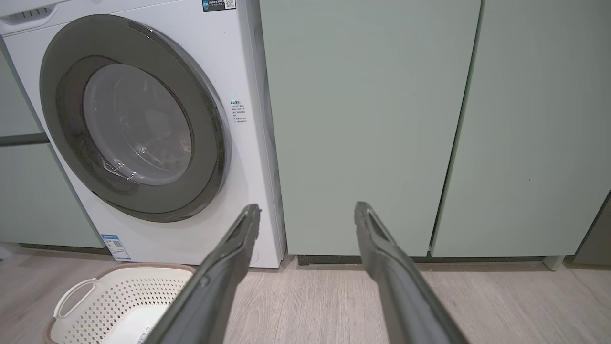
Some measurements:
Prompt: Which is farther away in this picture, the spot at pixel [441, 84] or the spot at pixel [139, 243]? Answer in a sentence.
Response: The spot at pixel [139, 243] is more distant.

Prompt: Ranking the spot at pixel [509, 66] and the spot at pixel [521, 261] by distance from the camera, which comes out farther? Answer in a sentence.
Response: My answer is the spot at pixel [521, 261].

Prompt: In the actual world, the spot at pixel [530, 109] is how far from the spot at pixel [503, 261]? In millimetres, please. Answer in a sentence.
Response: That's roughly 524 millimetres.

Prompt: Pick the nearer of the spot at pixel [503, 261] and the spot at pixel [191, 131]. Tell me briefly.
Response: Should be the spot at pixel [191, 131].

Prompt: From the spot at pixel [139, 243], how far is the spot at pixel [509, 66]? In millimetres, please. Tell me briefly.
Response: roughly 1133 millimetres

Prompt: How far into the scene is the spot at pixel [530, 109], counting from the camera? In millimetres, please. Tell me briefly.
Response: Close to 500 millimetres.

